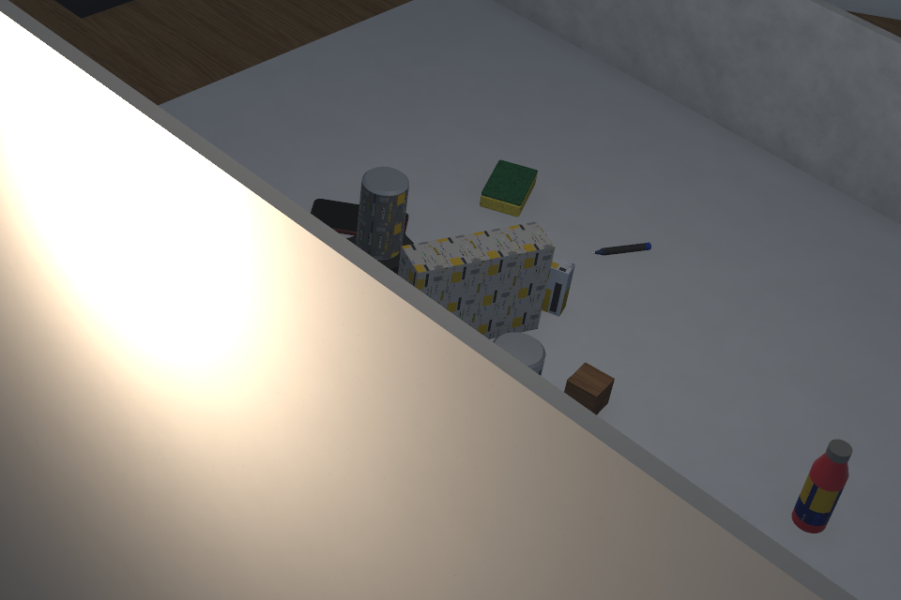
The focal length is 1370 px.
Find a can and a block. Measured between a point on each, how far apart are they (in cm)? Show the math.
Can: pixel (382, 212), depth ≈ 188.8 cm
Block: pixel (589, 387), depth ≈ 187.3 cm
Difference in the image plane ≈ 37.3 cm
Depth difference = 188.8 - 187.3 = 1.5 cm
Straight-line distance = √(difference in the image plane² + depth difference²) = √(37.3² + 1.5²) = 37.3 cm
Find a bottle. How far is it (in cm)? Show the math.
Location: (822, 487)
Edge pixels: (806, 478), (840, 493)
Size in the image = √((840 - 806)² + (493 - 478)²) = 37 px
Physical size ≈ 4.5 cm
Distance from the camera = focal length × physical size / size in the image = 1370 × 4.5 / 37 = 166.6 cm
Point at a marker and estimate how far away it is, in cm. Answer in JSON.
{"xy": [623, 248], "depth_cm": 218.0}
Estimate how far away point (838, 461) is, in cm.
170.7
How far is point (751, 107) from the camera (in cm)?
244.7
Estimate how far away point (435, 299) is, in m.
1.893
